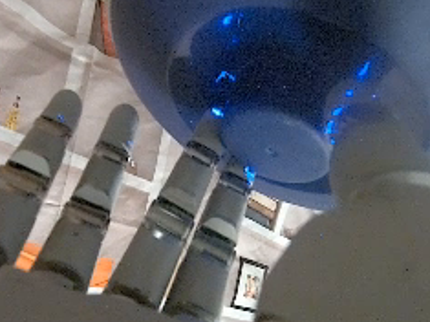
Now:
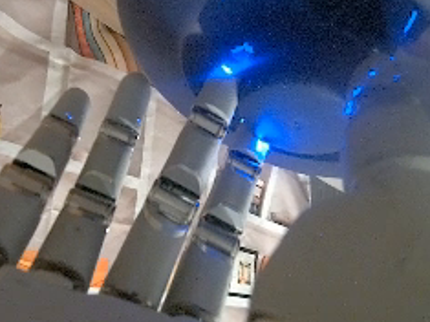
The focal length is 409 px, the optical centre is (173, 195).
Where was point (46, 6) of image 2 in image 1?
[74, 2]
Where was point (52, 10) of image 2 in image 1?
[79, 6]
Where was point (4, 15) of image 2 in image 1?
[31, 9]
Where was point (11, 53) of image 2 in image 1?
[34, 47]
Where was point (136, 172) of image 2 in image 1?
[149, 176]
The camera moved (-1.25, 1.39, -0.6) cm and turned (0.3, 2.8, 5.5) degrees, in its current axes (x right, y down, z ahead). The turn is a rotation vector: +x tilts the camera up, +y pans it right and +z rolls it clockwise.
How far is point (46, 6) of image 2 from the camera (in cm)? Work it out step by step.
Match in image 1: (74, 2)
Lens distortion: small, but non-square pixels can throw off triangulation
Depth by eye: about 57.5 cm
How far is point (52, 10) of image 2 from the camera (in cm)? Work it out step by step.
Match in image 1: (79, 6)
Lens distortion: small, but non-square pixels can throw off triangulation
Depth by eye: about 58.1 cm
